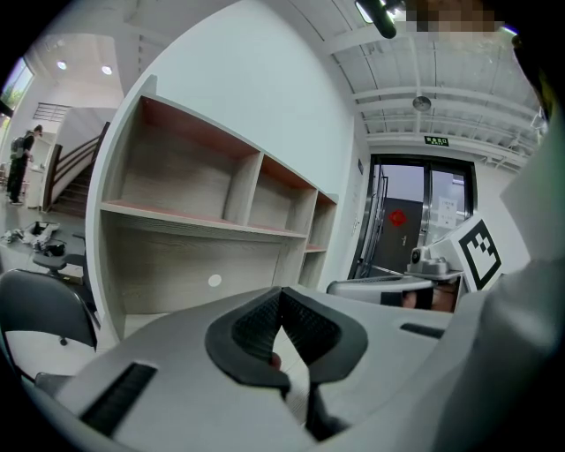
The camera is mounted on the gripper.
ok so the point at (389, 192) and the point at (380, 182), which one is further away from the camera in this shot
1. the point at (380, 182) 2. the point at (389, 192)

2

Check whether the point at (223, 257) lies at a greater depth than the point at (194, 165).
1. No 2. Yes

2

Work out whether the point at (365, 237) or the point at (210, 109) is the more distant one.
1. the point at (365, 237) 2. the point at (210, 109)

1

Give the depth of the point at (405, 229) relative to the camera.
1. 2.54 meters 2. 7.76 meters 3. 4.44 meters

1

